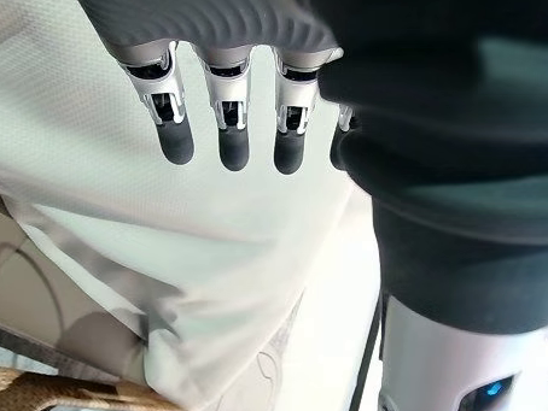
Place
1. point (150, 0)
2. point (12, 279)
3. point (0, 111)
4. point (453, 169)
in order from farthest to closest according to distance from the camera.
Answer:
point (12, 279) → point (0, 111) → point (150, 0) → point (453, 169)

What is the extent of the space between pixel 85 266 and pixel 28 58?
0.676 ft

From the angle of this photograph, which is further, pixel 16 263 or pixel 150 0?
pixel 16 263

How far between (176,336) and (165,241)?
0.512 feet

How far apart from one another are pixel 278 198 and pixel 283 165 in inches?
6.55

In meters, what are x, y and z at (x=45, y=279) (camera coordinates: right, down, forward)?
(-0.226, 0.073, 0.357)

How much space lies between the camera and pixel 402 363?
7.4cm

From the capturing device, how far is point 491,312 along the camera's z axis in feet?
0.20

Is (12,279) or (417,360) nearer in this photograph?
(417,360)

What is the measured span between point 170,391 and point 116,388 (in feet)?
0.23

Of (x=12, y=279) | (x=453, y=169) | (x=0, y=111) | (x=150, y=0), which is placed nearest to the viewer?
(x=453, y=169)

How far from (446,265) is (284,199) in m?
0.29

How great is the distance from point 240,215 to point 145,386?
0.981 feet

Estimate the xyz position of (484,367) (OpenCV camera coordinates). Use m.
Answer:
(0.037, 0.029, 0.066)

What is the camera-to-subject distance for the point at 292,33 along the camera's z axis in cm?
8.4

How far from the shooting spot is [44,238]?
1.102 ft

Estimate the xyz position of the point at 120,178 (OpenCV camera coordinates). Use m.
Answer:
(-0.114, -0.019, 0.279)

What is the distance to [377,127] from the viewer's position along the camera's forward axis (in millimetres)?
65

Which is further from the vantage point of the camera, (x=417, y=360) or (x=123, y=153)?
(x=123, y=153)

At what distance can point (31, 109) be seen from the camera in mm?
243

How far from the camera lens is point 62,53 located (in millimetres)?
225

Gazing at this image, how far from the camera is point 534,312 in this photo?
62 millimetres

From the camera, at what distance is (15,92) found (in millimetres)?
237
